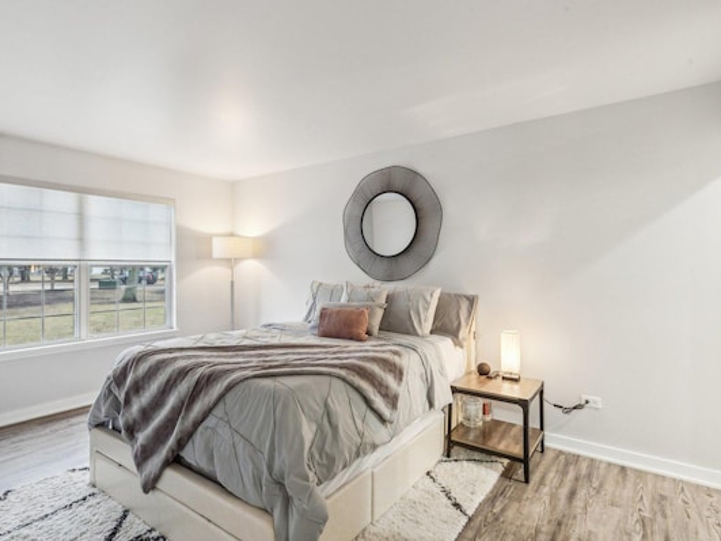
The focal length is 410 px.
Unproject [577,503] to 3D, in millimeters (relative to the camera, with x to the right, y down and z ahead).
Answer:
(1232, 1323, 2383)

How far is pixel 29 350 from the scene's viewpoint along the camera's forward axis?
3.58 m

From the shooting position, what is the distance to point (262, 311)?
5.04 meters

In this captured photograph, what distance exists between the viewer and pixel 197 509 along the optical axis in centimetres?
184

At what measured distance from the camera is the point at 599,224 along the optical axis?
294 cm

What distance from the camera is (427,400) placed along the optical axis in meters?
2.62

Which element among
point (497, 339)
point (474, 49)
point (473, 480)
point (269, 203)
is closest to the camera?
point (474, 49)

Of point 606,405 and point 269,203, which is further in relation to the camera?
point 269,203

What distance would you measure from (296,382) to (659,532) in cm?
201

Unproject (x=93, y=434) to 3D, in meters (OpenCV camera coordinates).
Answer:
(-1.60, 0.98, 2.42)

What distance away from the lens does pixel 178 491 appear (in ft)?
6.28

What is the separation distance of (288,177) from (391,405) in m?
3.29

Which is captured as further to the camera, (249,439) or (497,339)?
(497,339)

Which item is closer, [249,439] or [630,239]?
[249,439]

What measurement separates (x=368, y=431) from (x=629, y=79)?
2591 mm

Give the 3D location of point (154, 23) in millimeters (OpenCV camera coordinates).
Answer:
(-970, -1157, 1880)

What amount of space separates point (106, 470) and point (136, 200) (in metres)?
2.91

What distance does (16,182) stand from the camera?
3494 millimetres

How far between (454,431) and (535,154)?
2.17m

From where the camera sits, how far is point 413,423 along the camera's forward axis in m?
2.53

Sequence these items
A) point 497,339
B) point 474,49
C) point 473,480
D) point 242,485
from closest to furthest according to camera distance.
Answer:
point 242,485
point 474,49
point 473,480
point 497,339

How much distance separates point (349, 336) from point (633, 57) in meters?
2.41

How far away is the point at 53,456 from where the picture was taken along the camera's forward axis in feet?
9.45
